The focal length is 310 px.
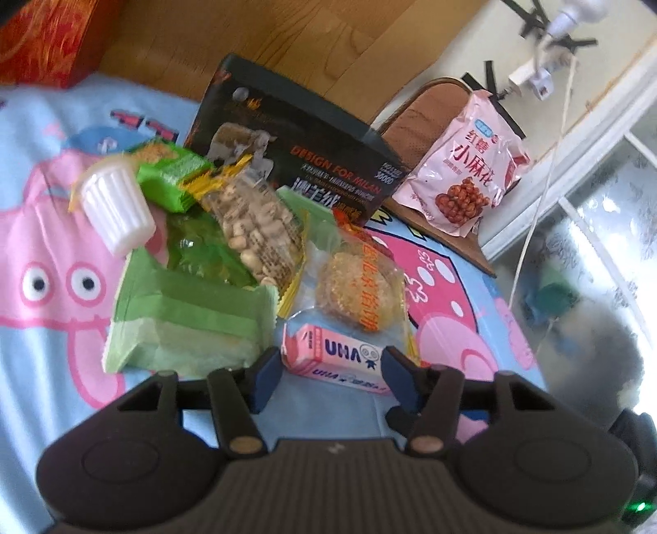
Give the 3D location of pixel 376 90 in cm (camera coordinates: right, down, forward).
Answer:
(6.1, -28.9, 39.3)

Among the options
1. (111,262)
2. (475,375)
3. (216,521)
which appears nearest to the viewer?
(216,521)

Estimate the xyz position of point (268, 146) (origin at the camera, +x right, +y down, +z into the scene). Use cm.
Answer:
(-5.5, -11.1, 22.7)

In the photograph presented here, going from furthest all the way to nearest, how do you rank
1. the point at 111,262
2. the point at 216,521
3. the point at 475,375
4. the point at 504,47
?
1. the point at 504,47
2. the point at 475,375
3. the point at 111,262
4. the point at 216,521

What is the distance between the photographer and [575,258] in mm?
535

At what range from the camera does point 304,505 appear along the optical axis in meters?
0.043

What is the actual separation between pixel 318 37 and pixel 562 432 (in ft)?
1.457

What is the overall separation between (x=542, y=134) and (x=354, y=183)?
0.557 metres

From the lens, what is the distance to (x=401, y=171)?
281 millimetres

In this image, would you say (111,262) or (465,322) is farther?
(465,322)

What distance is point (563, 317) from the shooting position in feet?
1.801

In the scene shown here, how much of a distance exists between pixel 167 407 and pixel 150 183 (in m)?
0.147

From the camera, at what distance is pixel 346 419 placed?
16.9cm

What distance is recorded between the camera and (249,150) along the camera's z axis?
0.738 ft

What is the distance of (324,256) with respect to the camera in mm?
217

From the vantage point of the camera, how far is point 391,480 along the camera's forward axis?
0.049 meters

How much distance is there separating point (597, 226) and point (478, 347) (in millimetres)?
490

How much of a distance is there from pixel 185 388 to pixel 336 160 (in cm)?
22.5

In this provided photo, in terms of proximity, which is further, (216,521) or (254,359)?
(254,359)

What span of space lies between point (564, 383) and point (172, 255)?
74.7cm

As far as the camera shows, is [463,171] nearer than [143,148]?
No

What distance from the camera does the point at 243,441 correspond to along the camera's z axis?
62 mm

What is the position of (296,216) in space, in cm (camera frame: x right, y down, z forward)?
(-2.8, -4.7, 21.4)
